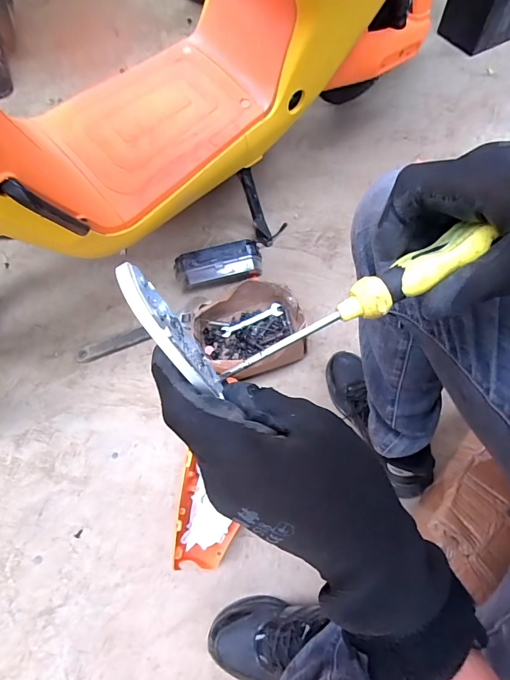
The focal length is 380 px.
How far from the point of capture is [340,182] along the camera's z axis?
38.12 inches

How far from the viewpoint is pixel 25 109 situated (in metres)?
1.18

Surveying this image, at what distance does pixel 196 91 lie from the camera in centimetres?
70.3

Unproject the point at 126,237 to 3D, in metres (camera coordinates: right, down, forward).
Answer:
(-0.217, -0.174, 0.639)

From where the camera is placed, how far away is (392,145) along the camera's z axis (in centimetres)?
102.6

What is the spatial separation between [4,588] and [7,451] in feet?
0.73

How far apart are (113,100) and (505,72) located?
1.12 meters

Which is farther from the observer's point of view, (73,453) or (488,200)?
(73,453)

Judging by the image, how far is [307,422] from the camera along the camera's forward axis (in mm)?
193

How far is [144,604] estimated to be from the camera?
595 millimetres

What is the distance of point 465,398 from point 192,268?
1.890ft

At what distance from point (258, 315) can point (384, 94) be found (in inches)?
32.97

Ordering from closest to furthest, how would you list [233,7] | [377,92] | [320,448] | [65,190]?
1. [320,448]
2. [65,190]
3. [233,7]
4. [377,92]

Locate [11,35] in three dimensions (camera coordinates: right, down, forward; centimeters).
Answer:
(-79.9, -100.1, 124.1)

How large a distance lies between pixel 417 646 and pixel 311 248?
2.638 ft

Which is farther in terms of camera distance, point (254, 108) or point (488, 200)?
point (254, 108)

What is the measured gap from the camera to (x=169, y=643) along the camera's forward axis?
0.57 metres

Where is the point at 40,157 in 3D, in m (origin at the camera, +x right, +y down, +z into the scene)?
(-0.319, -0.270, 0.561)

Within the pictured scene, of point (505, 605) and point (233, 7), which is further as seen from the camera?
point (233, 7)

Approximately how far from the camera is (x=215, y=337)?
2.566 feet

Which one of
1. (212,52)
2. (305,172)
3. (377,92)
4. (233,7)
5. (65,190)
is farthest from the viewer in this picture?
(377,92)

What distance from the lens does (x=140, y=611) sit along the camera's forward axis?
1.935 feet

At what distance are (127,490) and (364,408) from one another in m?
0.43
